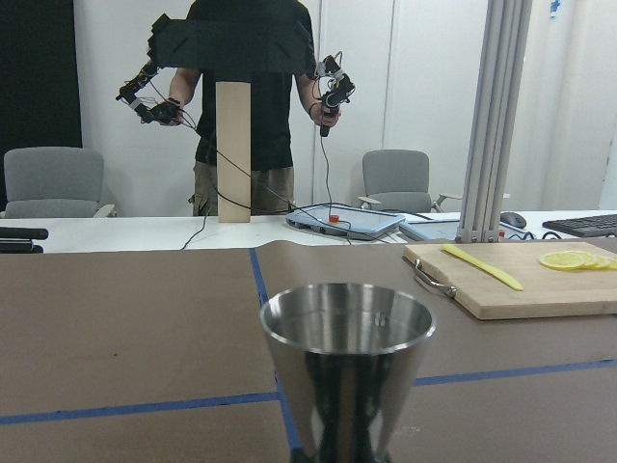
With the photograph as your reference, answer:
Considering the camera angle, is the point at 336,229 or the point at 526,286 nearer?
the point at 526,286

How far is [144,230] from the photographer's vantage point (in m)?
1.275

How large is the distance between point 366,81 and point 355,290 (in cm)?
257.2

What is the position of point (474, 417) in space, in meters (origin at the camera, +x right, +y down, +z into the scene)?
(0.127, 0.140, 0.343)

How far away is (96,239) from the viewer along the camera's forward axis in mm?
1172

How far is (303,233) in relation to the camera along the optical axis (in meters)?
1.242

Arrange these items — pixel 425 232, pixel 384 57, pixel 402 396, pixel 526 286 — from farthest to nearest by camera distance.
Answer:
pixel 384 57, pixel 425 232, pixel 526 286, pixel 402 396

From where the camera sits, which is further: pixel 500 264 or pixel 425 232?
pixel 425 232

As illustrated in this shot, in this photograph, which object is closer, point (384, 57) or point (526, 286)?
point (526, 286)

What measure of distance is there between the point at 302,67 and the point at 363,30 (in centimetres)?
150.9

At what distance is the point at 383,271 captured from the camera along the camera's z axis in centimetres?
65.8

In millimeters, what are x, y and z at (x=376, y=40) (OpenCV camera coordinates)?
(388, -1117, 2580)

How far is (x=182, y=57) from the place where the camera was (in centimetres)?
118.6

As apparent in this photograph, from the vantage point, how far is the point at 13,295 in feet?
1.837

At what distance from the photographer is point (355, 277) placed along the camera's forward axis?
63.1cm

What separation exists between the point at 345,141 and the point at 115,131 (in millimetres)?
1281

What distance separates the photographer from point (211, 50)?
1196 mm

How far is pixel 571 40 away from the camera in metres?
2.328

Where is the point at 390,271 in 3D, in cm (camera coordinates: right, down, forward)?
(12.0, 5.5, 65.7)

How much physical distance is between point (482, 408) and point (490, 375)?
51 millimetres

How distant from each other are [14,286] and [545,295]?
66.7 cm

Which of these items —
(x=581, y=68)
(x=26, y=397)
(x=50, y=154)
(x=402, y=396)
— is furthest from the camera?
(x=581, y=68)

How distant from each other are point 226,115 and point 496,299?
0.951m
